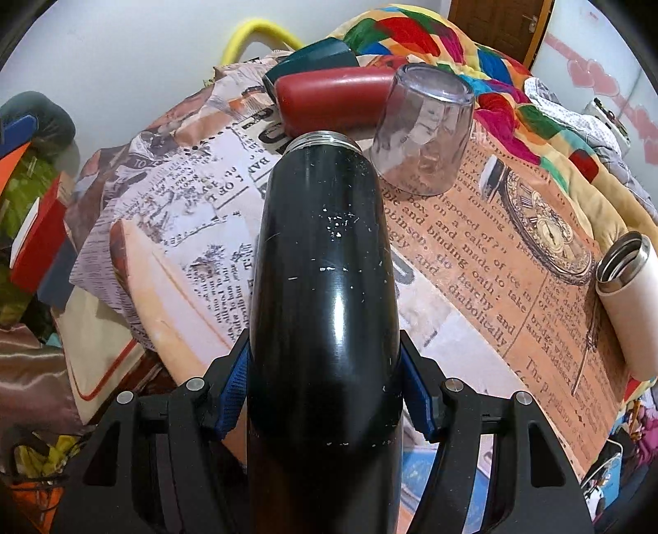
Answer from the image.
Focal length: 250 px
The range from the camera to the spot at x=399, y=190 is 18.0 centimeters.
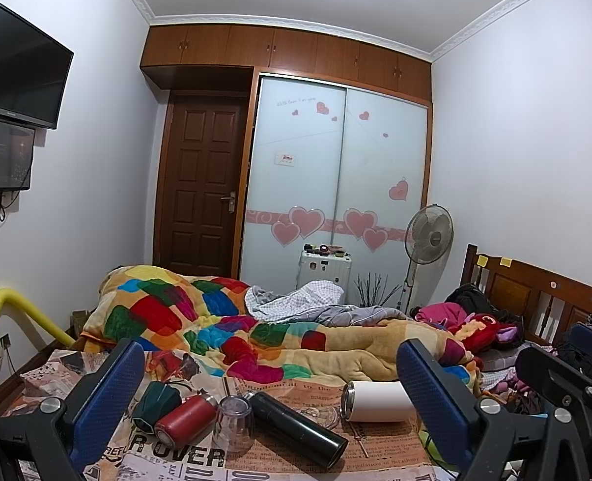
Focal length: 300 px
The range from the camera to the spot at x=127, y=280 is 101.6 centimeters.
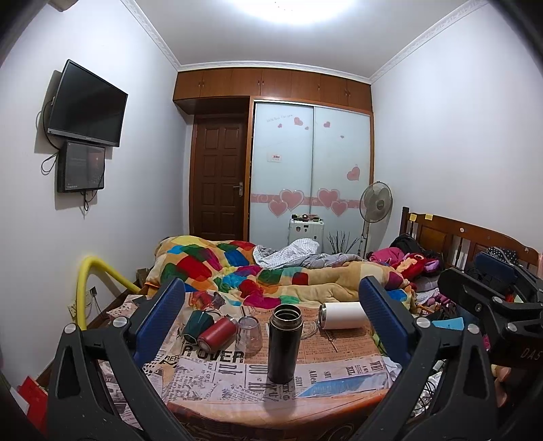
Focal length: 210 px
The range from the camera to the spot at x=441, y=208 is 120.5 centimeters.
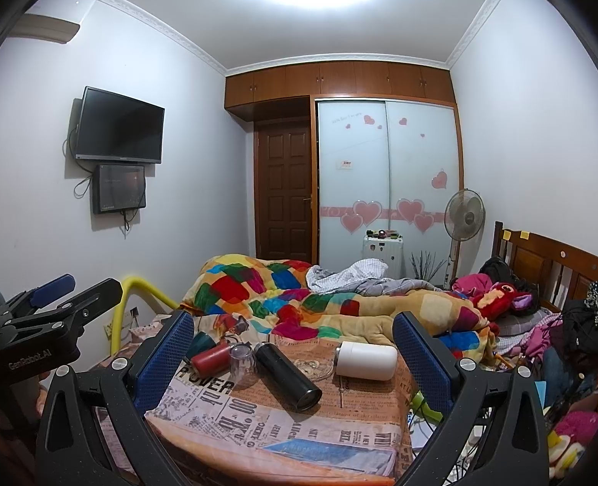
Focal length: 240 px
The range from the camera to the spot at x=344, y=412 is 38.8 centimeters.
